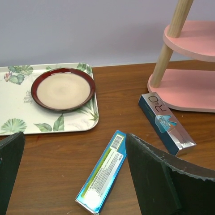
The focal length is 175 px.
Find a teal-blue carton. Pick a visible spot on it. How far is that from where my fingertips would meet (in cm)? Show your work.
Where the fingertips would meet: pixel (74, 137), depth ≈ 14.8 cm
Teal-blue carton: pixel (103, 177), depth ≈ 35.6 cm
Forward = object depth − fingertip depth = 35.6 − 14.8 = 20.8 cm
Right of the fingertips ≈ 4.9 cm
Down from the fingertips ≈ 11.5 cm
Total distance = √(forward² + right² + down²) = √(20.8² + 4.9² + 11.5²) = 24.3 cm
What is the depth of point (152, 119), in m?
0.48
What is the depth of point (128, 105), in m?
0.54
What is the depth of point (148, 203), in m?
0.10
